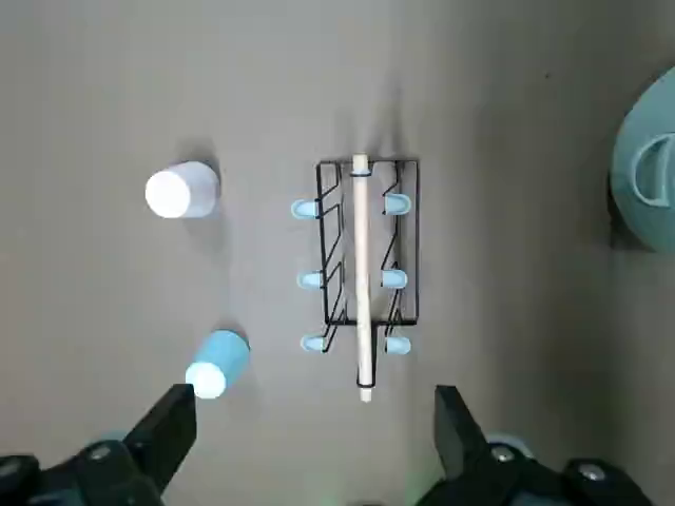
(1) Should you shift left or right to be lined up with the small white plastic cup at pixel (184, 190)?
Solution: left
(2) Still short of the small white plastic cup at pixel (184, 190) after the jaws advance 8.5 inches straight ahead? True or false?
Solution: True.
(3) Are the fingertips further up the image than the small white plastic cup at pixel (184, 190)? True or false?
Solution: False.
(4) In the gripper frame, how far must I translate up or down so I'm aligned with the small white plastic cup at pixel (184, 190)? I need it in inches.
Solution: up by 3.5
